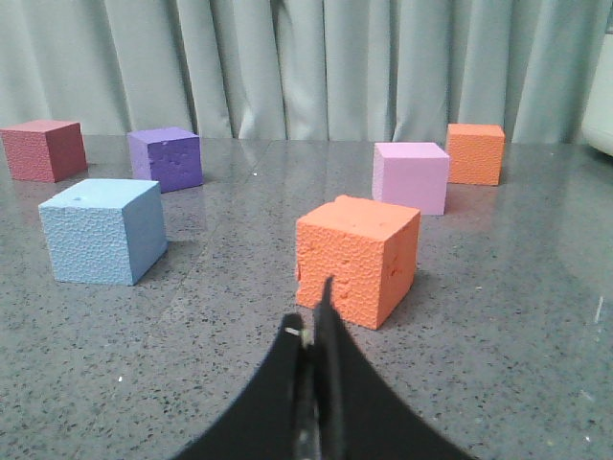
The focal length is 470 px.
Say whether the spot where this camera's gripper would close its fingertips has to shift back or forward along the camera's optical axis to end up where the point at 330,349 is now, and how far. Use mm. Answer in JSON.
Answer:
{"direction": "back", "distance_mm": 24}

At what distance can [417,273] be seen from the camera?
35.5cm

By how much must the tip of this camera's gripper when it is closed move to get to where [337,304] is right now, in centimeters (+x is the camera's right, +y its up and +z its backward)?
(1.8, -2.2, -17.9)

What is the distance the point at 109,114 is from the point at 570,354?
2.425 feet

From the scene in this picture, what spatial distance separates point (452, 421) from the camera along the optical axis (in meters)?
0.22

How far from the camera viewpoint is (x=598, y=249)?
39.5 cm

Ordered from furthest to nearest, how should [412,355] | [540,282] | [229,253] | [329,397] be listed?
[229,253]
[540,282]
[412,355]
[329,397]

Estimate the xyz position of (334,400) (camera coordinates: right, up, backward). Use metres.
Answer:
(0.005, -0.029, -0.077)

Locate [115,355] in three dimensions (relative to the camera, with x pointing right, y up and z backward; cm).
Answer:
(-10.5, -7.6, -26.7)

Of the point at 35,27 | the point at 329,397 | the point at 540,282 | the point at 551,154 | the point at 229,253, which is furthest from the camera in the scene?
the point at 35,27

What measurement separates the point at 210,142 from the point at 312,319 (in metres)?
0.68

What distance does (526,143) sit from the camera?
2.460ft

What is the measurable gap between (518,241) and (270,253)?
8.41 inches

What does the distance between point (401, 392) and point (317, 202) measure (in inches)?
11.06

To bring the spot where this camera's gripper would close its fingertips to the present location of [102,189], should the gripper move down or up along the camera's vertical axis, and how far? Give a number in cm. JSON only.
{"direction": "up", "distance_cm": 5.4}

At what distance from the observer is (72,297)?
32.4cm

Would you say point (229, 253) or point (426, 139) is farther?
point (426, 139)

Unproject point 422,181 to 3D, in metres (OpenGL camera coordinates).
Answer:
(0.114, 0.036, -0.451)

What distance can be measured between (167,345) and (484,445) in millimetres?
174

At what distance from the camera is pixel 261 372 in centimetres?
8.5

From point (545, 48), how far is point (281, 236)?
53.2cm

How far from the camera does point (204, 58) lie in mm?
732

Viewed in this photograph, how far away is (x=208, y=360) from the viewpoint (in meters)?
0.26

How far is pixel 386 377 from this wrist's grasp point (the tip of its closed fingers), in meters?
0.15

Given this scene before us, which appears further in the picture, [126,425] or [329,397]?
[126,425]

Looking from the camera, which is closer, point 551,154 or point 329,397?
point 329,397

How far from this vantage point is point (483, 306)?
313 millimetres
